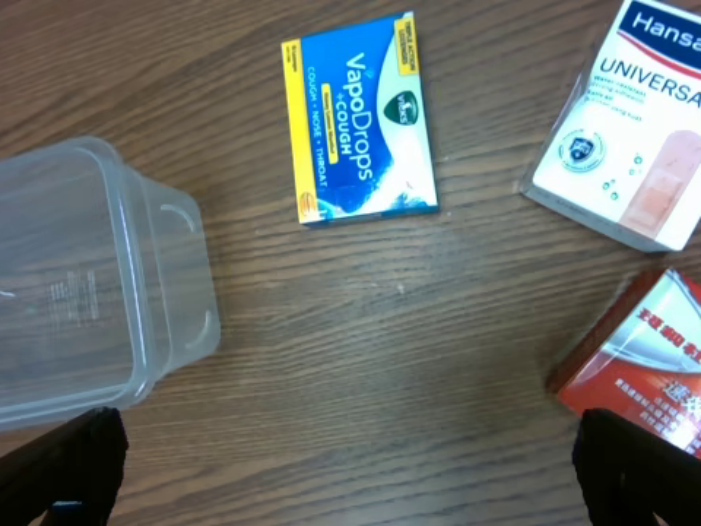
Q: What's the z-distance of the container near column 47, row 243 from the camera? A rough figure will do.
A: 347 mm
Q: What advance is still needed to bring the fingertips level with the red box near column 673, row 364? A rough figure will do.
A: 117 mm
Q: Does the end effector have to travel left to line up with the red box? (yes/no)
A: No
